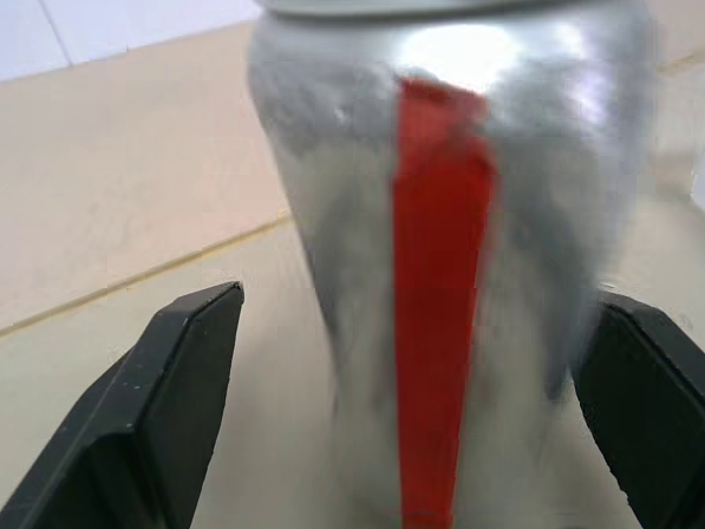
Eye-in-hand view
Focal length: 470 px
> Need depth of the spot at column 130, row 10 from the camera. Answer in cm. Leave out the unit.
43.8
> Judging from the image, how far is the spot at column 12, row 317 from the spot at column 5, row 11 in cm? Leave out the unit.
37.0
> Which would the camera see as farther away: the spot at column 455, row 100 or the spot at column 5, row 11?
spot at column 5, row 11
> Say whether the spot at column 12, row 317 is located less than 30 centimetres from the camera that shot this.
Yes.
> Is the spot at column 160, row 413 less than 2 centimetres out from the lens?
No.
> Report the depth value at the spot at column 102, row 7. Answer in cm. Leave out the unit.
42.6
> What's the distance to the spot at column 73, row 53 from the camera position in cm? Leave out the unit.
43.7
